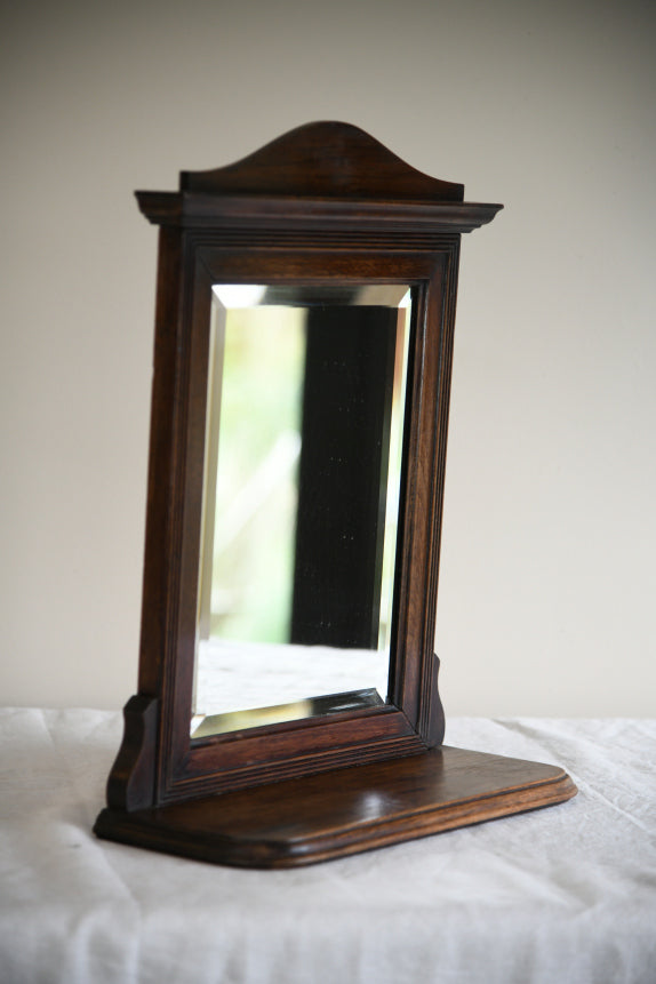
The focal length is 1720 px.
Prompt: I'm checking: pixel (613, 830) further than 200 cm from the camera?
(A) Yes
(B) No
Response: B

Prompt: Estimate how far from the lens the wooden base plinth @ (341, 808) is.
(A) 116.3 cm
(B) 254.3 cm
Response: A

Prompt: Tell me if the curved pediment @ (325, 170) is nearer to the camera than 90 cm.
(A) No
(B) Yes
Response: A

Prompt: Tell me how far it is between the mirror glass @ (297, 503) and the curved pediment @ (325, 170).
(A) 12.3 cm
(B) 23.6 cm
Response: B

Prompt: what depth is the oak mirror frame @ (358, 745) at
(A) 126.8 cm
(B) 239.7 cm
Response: A

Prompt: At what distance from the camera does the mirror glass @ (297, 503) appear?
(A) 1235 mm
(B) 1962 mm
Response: A

